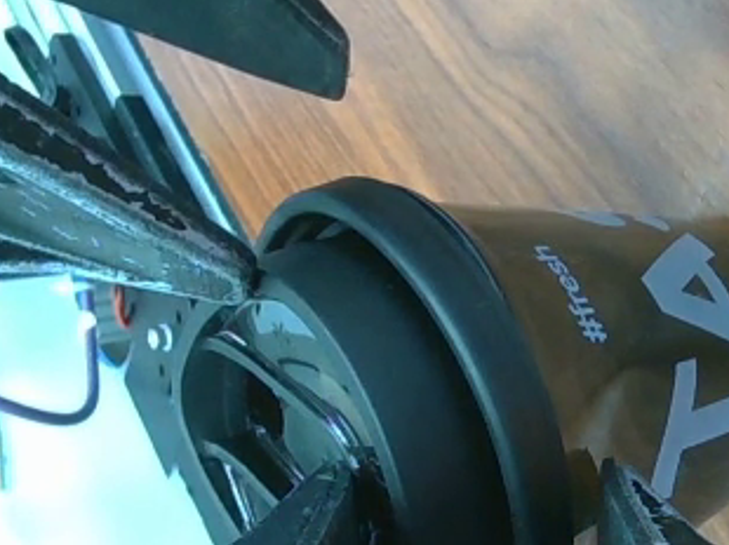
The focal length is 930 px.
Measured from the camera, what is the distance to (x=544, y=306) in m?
0.134

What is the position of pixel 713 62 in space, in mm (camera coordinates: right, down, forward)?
(77, -47, 200)

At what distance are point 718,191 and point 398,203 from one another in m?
0.096

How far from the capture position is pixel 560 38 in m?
0.238

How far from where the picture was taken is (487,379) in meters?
0.122

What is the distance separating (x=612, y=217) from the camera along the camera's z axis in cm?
17.3

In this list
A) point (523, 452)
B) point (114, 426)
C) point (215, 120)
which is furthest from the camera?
point (114, 426)

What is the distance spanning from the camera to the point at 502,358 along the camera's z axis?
12.3cm

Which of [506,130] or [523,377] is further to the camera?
[506,130]

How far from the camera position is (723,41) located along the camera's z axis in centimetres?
19.7

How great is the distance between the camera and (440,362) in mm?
128

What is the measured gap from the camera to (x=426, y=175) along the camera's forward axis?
0.291 metres

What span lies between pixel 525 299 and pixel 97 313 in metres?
0.447

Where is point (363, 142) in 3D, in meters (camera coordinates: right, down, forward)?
(0.000, -0.043, 0.318)

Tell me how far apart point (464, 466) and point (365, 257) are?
3.6 cm

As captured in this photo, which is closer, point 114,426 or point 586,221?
point 586,221

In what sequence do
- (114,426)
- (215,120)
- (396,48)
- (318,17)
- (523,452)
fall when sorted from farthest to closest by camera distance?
(114,426) > (215,120) > (396,48) > (318,17) > (523,452)

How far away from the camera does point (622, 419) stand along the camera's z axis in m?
0.138

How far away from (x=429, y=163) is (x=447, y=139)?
12 mm

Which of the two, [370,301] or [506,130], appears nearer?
[370,301]

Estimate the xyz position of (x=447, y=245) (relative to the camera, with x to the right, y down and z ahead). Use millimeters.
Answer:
(12, -4, 133)

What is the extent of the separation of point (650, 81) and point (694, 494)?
0.104 m

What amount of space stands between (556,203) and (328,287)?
0.124 m
